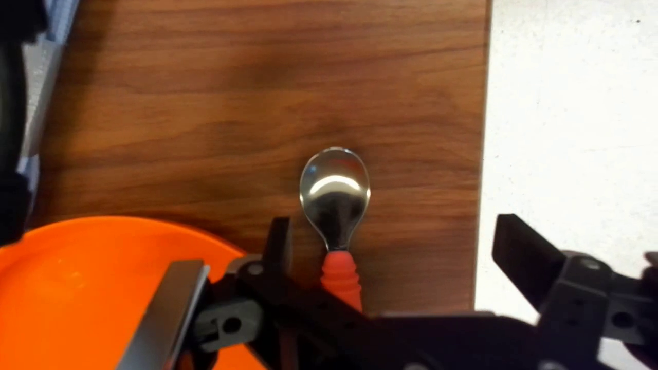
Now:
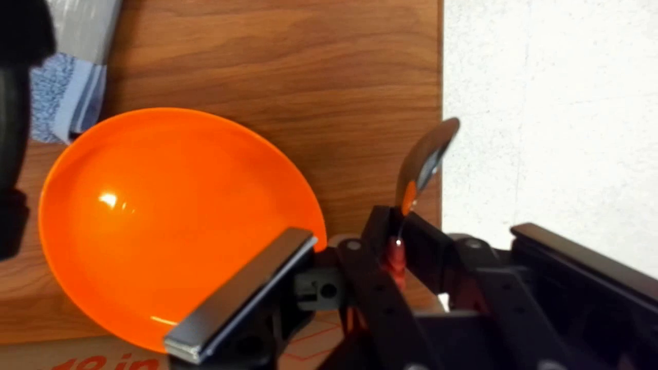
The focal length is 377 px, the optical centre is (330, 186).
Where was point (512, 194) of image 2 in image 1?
hidden
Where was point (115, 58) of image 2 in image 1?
[53, 144]
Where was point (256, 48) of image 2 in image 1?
[238, 136]
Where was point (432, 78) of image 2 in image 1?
[470, 181]
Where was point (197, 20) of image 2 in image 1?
[161, 100]
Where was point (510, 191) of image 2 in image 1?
hidden
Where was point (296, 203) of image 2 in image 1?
hidden
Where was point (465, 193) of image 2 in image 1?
hidden
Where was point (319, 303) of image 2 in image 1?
on the gripper
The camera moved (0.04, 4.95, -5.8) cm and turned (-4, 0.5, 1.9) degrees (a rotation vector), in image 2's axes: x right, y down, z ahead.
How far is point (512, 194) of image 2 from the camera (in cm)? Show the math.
In image 1: hidden, so can't triangulate
Estimated depth ≈ 109.4 cm
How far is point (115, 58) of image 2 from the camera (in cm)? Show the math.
In image 1: (53, 144)
Lens distortion: small
With the camera's turn undone = (53, 144) rotated by (4, -0.5, -1.9) degrees = (44, 126)
Parallax in x = 44 - 115 = -71 px
Pixels from centre = 44 - 330 = -286 px
Depth = (focal length × move right - pixels from centre × move ahead) / parallax = (377 × 0.04 - (-286) × (-5.8)) / (-71) = (15.08 - 1658.8) / (-71) = -1643.72 / (-71) = 23.2 cm
